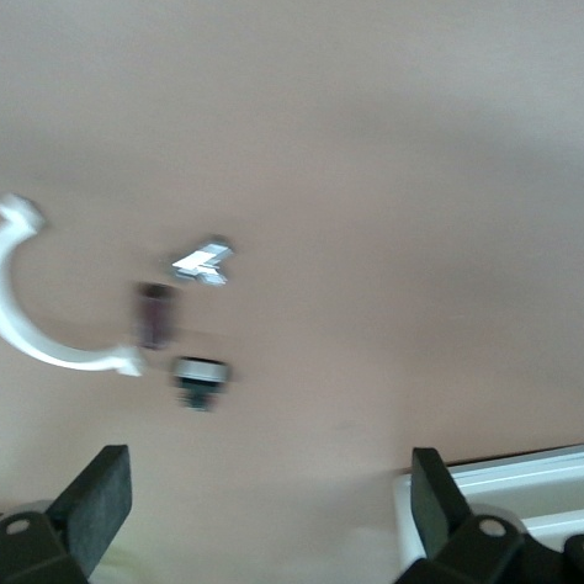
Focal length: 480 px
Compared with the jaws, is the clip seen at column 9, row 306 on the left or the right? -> left
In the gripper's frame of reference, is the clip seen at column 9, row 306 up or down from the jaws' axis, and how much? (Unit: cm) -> 2.3 up
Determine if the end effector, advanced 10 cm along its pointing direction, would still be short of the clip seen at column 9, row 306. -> yep
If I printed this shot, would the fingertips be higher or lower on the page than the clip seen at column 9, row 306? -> lower
